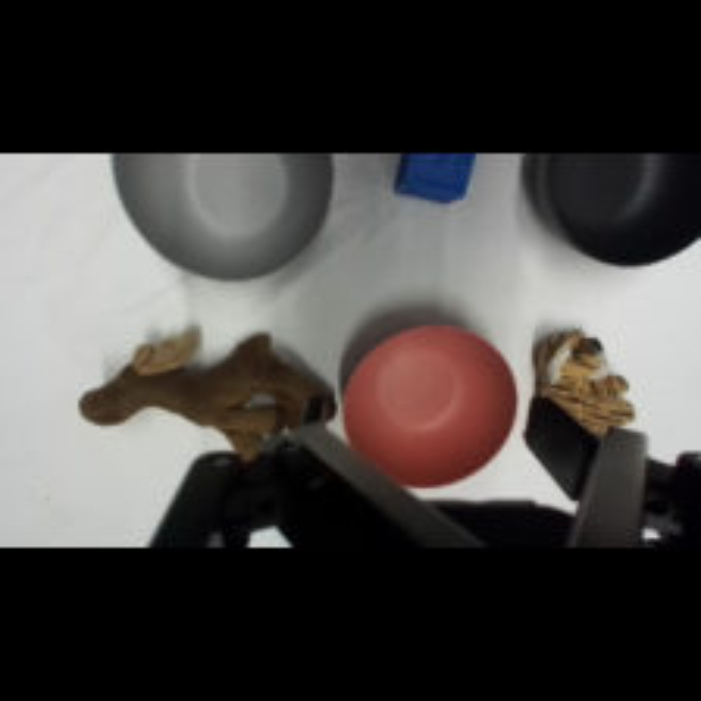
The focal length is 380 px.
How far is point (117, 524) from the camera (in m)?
0.455
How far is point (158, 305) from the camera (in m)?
0.388
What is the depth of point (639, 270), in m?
0.412
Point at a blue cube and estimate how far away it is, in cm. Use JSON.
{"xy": [442, 179], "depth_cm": 32.9}
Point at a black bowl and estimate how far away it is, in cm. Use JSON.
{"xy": [618, 208], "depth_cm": 38.9}
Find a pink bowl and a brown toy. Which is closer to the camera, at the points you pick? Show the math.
Pink bowl: at (433, 405), depth ≈ 43.3 cm
Brown toy: at (220, 399), depth ≈ 36.0 cm
Depths: 36.0 < 43.3
Answer: brown toy
